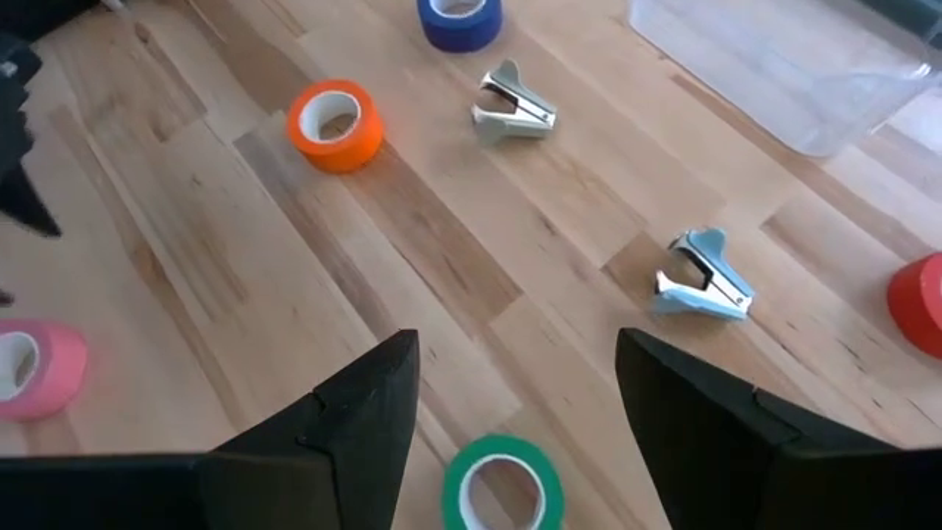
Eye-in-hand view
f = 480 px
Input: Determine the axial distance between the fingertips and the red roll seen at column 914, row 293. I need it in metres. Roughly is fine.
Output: 0.14 metres along the approach axis.
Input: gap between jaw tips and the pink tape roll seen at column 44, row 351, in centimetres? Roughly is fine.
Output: Approximately 33 centimetres.
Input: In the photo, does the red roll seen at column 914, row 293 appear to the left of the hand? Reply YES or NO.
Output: NO
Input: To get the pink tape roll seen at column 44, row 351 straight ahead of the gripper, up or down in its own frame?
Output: Move down.
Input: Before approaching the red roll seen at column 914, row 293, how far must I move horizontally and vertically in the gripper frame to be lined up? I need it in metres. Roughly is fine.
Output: You'd move 0.22 metres right and 0.05 metres down.
